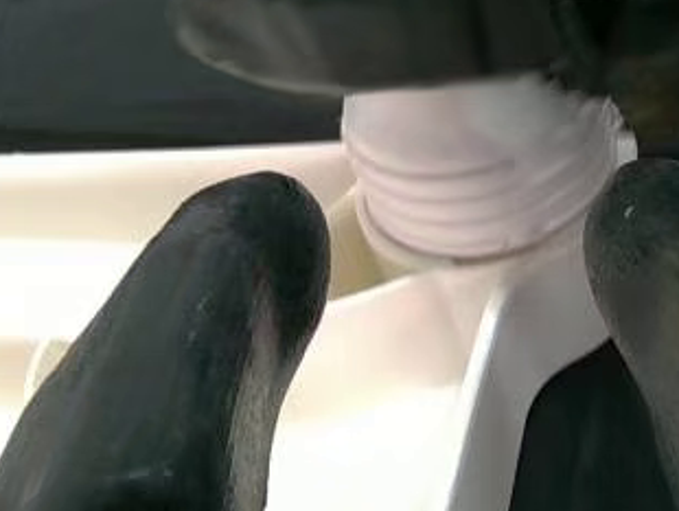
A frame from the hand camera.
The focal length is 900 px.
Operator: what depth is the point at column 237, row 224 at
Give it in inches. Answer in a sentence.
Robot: The estimated depth of the point at column 237, row 224 from the camera is 3.5 in.
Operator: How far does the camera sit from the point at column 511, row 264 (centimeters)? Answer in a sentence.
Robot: Seen from the camera, the point at column 511, row 264 lies at a depth of 14.7 cm.
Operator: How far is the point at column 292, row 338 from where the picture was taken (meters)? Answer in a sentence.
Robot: The point at column 292, row 338 is at a depth of 0.093 m.
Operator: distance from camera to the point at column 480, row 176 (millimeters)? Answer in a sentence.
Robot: The point at column 480, row 176 lies at roughly 135 mm from the camera.
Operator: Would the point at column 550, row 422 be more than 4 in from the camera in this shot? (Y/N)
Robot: Y.
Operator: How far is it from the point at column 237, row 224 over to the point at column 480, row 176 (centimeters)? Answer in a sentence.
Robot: The distance of the point at column 237, row 224 from the point at column 480, row 176 is about 5.8 cm.
